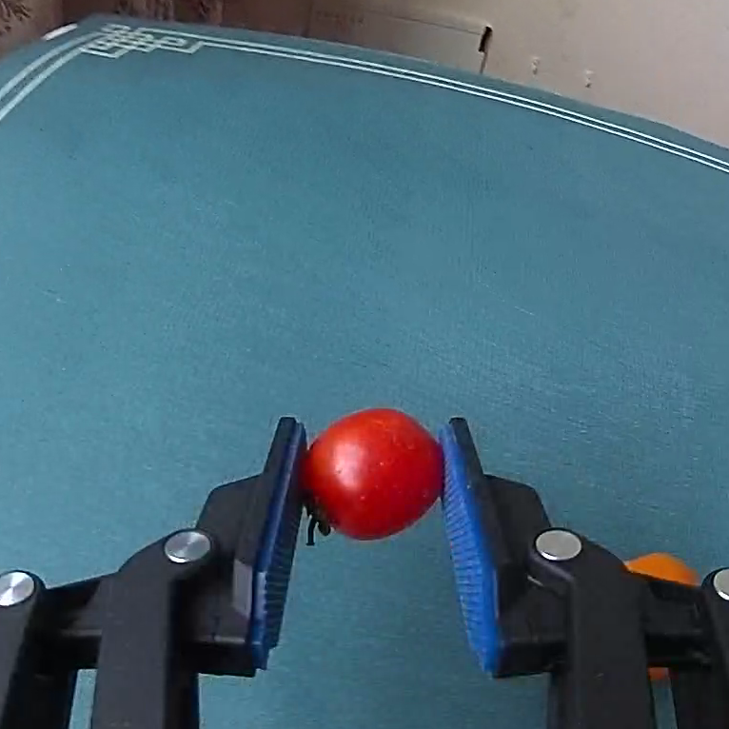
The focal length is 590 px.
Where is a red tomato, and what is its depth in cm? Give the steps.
Location: (371, 472)
Edge pixels: (318, 507), (432, 435)
Size in pixels = sqrt((432 - 318)^2 + (507 - 435)^2) = 135 px
Physical size ≈ 2.7 cm
Depth = focal length * physical size / size in pixels = 590 * 2.7 / 135 = 11.8 cm
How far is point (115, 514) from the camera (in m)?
0.16
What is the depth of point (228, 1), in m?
1.20
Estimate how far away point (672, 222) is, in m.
0.33
